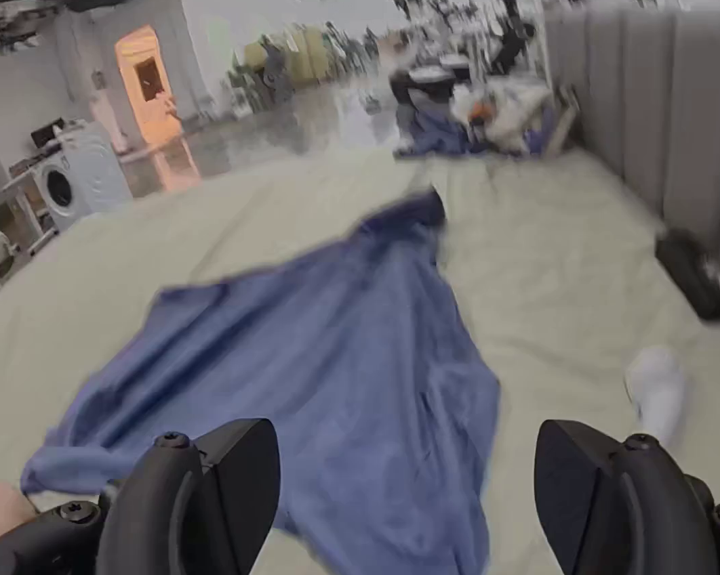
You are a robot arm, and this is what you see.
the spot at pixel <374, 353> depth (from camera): 44 centimeters
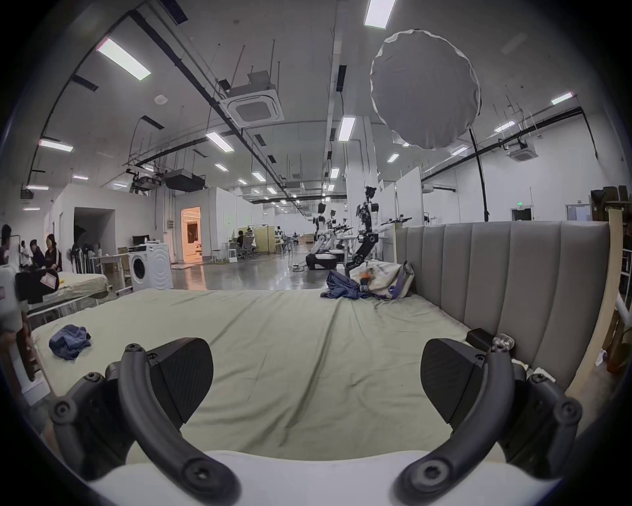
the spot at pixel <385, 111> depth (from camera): 105 centimeters
